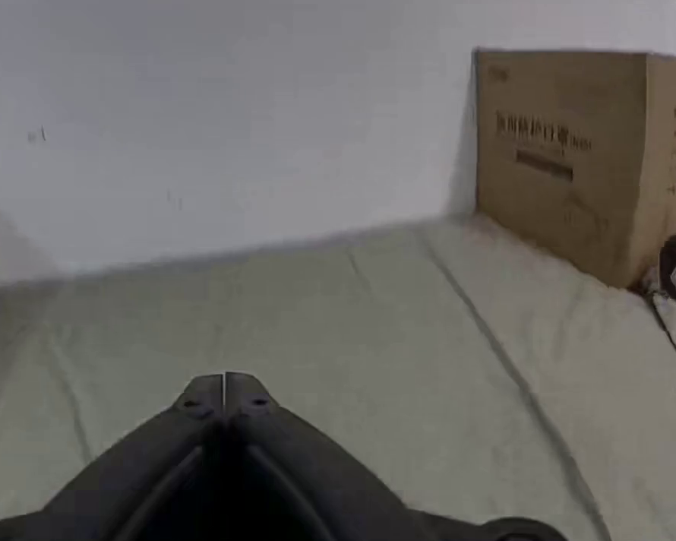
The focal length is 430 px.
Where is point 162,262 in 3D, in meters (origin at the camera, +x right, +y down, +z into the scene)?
(-0.465, -0.014, 1.086)

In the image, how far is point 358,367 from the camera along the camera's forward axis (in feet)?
2.331

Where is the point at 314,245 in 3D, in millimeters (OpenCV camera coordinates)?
(-64, -66, 1165)

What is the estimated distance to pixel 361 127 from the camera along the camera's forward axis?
113.8 centimetres

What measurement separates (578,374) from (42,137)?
124.3cm

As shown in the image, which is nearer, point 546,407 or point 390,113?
point 546,407

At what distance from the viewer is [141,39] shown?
84.8 cm

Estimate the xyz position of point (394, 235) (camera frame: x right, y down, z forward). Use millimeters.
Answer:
(159, -93, 1209)

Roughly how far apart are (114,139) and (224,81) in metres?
0.315

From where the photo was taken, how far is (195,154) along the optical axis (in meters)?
1.013

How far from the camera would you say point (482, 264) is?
3.370ft

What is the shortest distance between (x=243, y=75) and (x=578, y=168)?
85.0cm

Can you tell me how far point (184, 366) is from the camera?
699mm

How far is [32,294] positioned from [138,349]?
0.442 m

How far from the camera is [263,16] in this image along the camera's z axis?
0.929 metres

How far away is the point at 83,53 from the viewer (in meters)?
0.808

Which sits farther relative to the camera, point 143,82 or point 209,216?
point 209,216

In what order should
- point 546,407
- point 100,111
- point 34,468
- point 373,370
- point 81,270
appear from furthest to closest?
point 81,270 → point 100,111 → point 373,370 → point 546,407 → point 34,468

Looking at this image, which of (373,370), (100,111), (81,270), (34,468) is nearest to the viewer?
(34,468)

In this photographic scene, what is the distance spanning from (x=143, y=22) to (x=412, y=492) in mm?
1071

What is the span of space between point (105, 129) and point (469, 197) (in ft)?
3.601

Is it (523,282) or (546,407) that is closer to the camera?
(546,407)

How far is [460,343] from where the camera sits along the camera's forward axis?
0.757 metres
